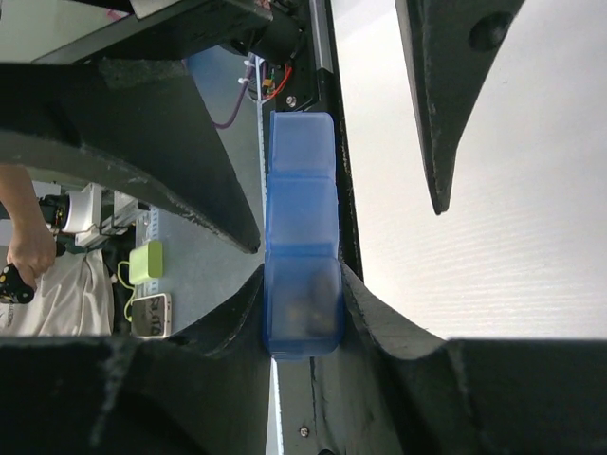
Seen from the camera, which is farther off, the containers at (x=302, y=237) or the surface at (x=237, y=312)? The containers at (x=302, y=237) is further.
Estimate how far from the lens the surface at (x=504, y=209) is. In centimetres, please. That's 29.5 cm.
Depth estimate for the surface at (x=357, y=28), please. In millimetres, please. I'd say 429 mm.
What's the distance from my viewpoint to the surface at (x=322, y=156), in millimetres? About 127 mm from the camera.
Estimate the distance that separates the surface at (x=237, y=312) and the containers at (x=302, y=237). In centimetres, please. ~3.2 cm
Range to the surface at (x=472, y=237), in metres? Around 0.309 m.
